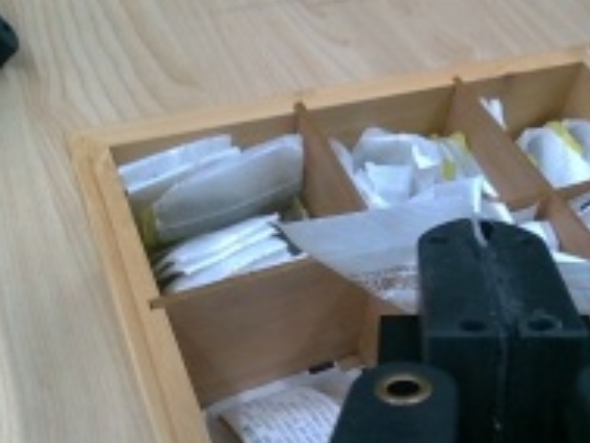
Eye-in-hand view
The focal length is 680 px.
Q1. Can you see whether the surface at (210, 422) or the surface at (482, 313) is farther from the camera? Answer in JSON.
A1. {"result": "surface at (210, 422)"}

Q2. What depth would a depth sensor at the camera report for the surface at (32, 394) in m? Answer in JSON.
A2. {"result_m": 0.260}

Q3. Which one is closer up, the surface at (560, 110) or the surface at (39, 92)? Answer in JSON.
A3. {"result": "surface at (560, 110)"}

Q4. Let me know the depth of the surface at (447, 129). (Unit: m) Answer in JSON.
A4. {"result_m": 0.287}

